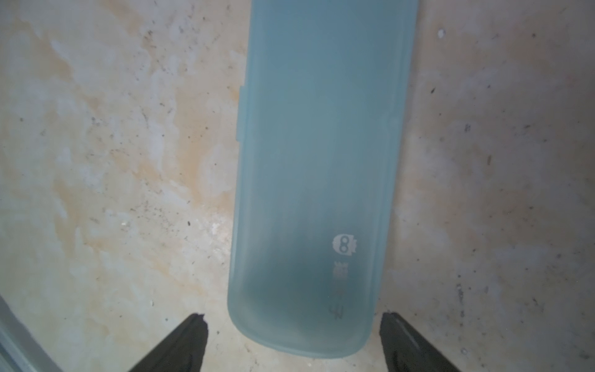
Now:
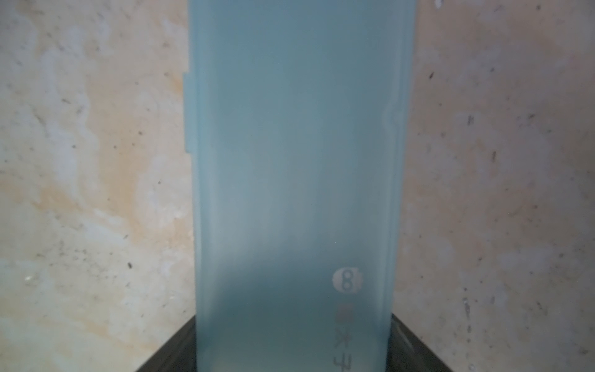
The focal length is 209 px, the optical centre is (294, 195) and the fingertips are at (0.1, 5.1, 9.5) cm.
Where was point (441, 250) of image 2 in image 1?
[436, 238]
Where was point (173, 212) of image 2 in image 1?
[223, 186]
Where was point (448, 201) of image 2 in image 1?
[444, 196]
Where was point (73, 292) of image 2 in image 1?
[149, 239]
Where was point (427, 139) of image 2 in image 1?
[427, 142]
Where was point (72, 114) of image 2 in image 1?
[164, 113]
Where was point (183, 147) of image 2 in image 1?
[235, 139]
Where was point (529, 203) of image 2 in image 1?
[524, 204]
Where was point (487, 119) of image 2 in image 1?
[483, 128]
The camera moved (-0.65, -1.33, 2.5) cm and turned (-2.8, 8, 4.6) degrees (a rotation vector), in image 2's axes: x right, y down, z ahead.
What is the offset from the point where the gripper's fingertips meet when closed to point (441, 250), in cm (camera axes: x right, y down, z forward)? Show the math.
Same point in image 1: (436, 238)
Lens distortion: small
Corrected for the turn = (436, 238) rotated by (2.8, -8, -4.6) degrees = (398, 215)
Disparity in x = 398 - 441 = -43 px
Pixels from centre = 398 - 294 = 104 px
Depth = (focal length · move right - pixels from centre · move ahead) / disparity = (209 · (-0.65) - 104 · 2.5) / (-43) = (-135.85 - 260) / (-43) = -395.85 / (-43) = 9.2 cm
Right of the camera = (x - centre x) · depth / focal length = (441 - 294) · 9.2 / 209 = 6.5 cm
Down from the camera = (y - centre y) · depth / focal length = (250 - 195) · 9.2 / 209 = 2.4 cm
Offset = (right, down, depth) - fingertips = (6.5, 2.4, 9.2) - (0.1, 5.1, 9.5) = (6.4, -2.7, -0.3) cm
Between the fingers? no
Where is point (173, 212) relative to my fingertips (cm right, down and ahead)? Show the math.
Same point in image 1: (223, 186)
Lens distortion: small, but non-square pixels can throw off triangulation
Depth ≈ 9.1 cm
Right of the camera = (x - centre x) · depth / focal length = (173 - 294) · 9.1 / 209 = -5.3 cm
Down from the camera = (y - centre y) · depth / focal length = (212 - 195) · 9.1 / 209 = 0.7 cm
Offset = (right, down, depth) - fingertips = (-5.3, 0.7, 9.1) - (0.1, 5.1, 9.5) = (-5.4, -4.4, -0.4) cm
Between the fingers? no
